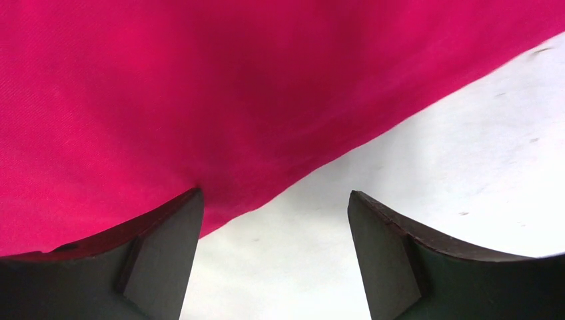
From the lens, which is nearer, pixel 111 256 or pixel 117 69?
pixel 111 256

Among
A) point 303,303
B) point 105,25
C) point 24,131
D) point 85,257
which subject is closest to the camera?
point 85,257

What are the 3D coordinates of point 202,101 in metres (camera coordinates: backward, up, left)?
(-0.114, 0.023, 0.031)

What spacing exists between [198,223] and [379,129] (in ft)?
0.32

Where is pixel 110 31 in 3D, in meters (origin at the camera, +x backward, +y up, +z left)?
(-0.092, 0.041, 0.055)

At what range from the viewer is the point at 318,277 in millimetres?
246

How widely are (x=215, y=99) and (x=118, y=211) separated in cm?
9.1

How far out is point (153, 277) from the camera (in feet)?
0.30

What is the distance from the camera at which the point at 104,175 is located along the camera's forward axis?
0.447 ft

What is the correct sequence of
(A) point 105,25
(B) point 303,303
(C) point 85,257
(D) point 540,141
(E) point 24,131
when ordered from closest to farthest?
(C) point 85,257, (A) point 105,25, (E) point 24,131, (D) point 540,141, (B) point 303,303

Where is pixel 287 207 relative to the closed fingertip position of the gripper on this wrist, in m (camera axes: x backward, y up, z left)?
(-0.021, -0.010, -0.007)

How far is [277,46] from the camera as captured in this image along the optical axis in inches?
3.95

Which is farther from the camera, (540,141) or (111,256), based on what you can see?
(540,141)

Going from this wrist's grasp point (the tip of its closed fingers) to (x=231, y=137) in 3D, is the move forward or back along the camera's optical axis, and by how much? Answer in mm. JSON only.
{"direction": "back", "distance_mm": 22}

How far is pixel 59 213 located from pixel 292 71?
0.14 metres

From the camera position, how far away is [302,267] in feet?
0.76

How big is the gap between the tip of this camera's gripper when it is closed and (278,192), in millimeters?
10

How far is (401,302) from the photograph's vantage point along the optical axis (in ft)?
0.28

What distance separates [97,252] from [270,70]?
0.256 ft

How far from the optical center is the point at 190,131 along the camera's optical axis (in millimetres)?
124

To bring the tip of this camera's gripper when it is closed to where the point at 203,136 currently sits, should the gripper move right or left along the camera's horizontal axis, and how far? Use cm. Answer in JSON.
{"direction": "left", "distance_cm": 3.1}

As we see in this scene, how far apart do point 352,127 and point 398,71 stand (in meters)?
0.03

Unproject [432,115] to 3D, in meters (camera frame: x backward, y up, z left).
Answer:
(-0.129, 0.020, -0.068)

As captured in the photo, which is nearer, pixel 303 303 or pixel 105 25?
pixel 105 25

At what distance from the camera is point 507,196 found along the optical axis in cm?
17.8

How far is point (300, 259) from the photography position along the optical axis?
0.722ft

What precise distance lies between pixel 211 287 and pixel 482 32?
251mm
